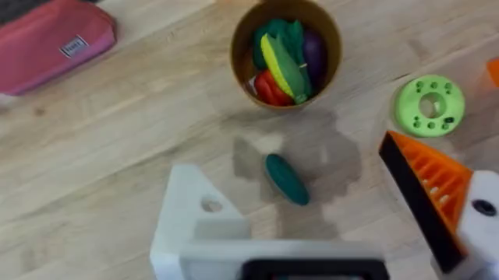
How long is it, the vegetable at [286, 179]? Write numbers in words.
Four inches.

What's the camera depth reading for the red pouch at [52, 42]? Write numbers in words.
Sixteen inches.

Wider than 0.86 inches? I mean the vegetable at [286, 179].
Yes.

